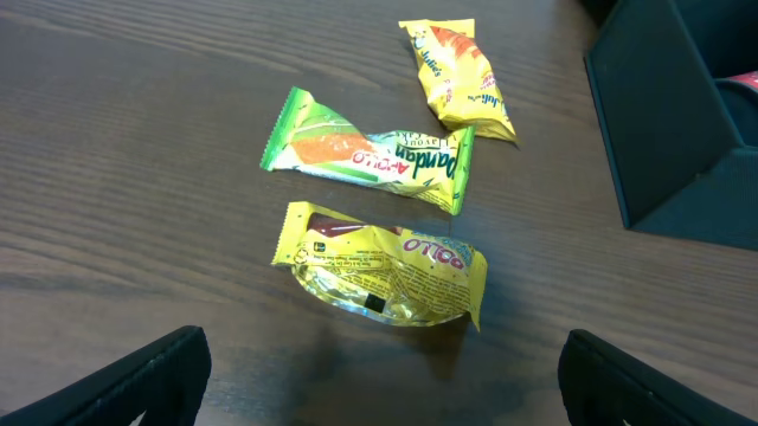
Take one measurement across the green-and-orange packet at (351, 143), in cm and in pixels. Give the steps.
True size ≈ 12.0 cm
Edges: (274, 125), (468, 172)
Size in the image = √((468 - 274)² + (172 - 125)²) = 200 px
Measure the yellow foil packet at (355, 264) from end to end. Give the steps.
True size ≈ 10.3 cm
Edges: (277, 245), (482, 296)
Size in the image = √((482 - 277)² + (296 - 245)²) = 211 px
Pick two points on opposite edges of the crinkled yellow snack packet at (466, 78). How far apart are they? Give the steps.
True size ≈ 4.7 cm
Edges: (426, 94), (491, 70)
Size in the image = √((491 - 426)² + (94 - 70)²) = 69 px
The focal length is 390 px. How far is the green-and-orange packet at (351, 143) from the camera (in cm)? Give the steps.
Depth = focal length × true size / size in the image = 390 × 12.0 / 200 = 23.4 cm
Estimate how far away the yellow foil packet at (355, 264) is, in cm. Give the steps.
Depth = focal length × true size / size in the image = 390 × 10.3 / 211 = 19.0 cm
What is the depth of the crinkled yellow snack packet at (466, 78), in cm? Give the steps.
Depth = focal length × true size / size in the image = 390 × 4.7 / 69 = 26.6 cm
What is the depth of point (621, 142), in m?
0.26
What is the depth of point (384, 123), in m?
0.27
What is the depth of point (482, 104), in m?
0.25
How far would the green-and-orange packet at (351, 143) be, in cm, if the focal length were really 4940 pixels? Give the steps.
Depth = focal length × true size / size in the image = 4940 × 12.0 / 200 = 296.4 cm
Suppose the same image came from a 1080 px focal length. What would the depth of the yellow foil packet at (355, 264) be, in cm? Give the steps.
Depth = focal length × true size / size in the image = 1080 × 10.3 / 211 = 52.7 cm
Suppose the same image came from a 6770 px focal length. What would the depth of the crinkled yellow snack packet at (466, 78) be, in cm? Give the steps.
Depth = focal length × true size / size in the image = 6770 × 4.7 / 69 = 461.1 cm
